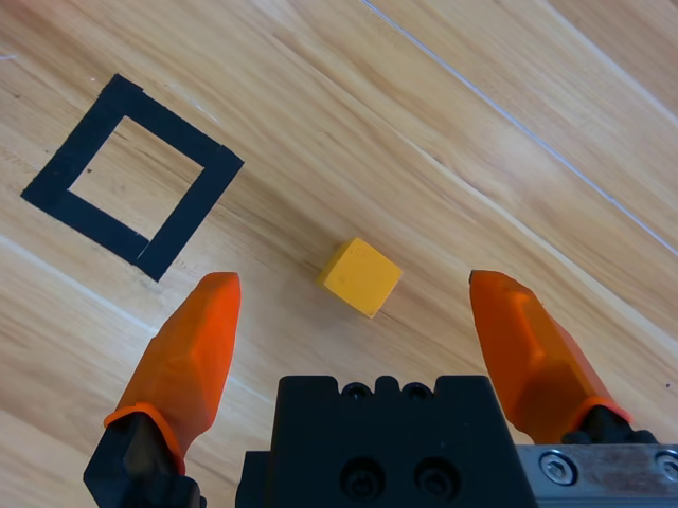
What distance separates the surface at (658,55) from the camera?
A: 584 millimetres B: 357 millimetres
B
Please report the distance between the lens and the surface at (629,221).
A: 242 millimetres B: 351 millimetres C: 739 millimetres D: 509 millimetres
B
Give an estimate of the distance between the surface at (303,229) and the surface at (208,383).
A: 97 millimetres B: 842 millimetres C: 200 millimetres D: 410 millimetres
C
